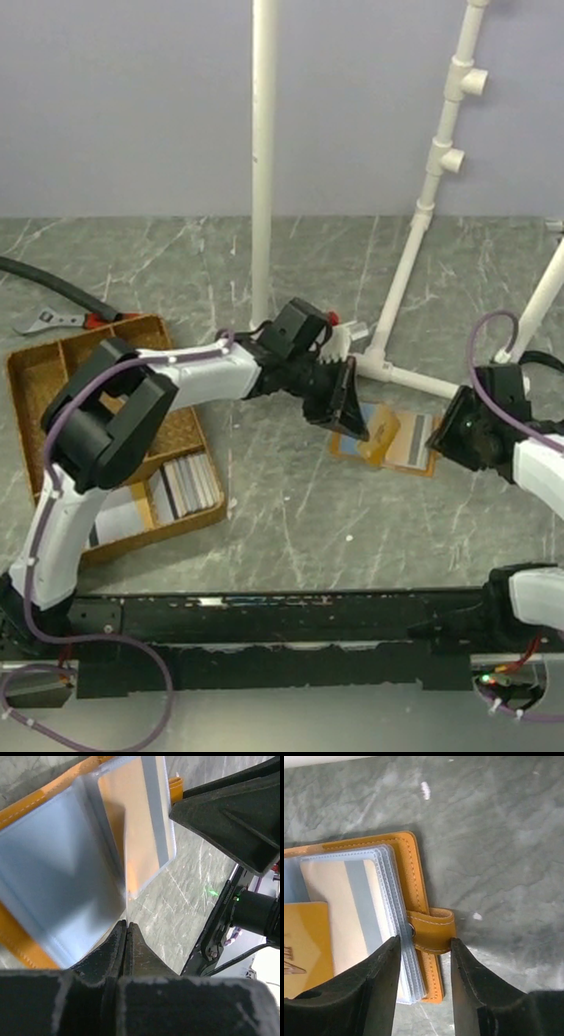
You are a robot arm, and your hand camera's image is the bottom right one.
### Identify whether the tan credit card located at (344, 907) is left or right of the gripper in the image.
Left, I think.

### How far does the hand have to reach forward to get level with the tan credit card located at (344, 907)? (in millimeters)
About 21mm along the axis.

